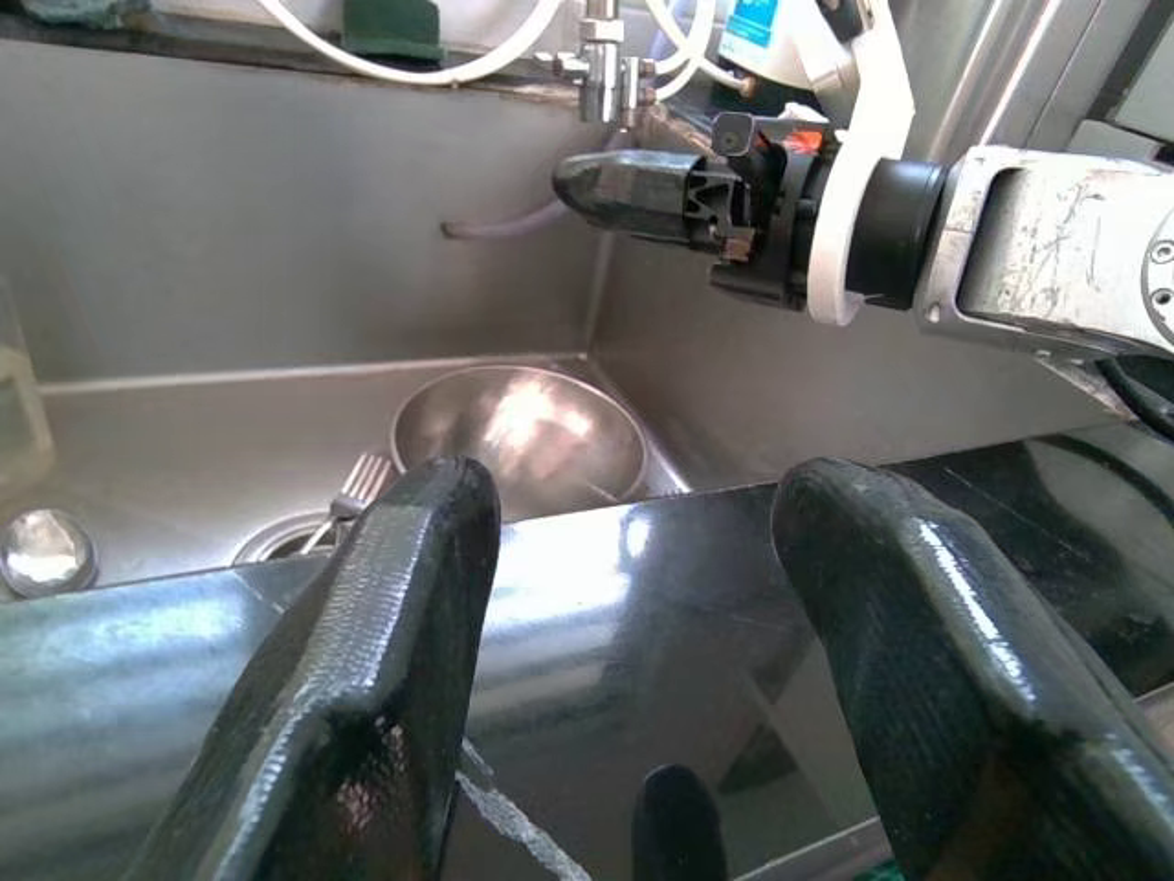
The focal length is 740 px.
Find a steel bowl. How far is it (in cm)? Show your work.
Pixel: (560, 448)
Edge pixels: (420, 391), (631, 493)
Apparent span = √((631 − 420)² + (493 − 391)²) = 234 px
Actual span ≈ 16.8 cm
Depth = focal length × actual span / apparent span = 740 × 16.8 / 234 = 53.1 cm
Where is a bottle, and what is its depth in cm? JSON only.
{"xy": [26, 441], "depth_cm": 41.3}
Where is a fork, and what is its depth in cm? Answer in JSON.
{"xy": [369, 476], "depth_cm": 48.5}
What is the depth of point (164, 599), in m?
0.118
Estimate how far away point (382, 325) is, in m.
0.563
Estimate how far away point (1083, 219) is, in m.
0.196
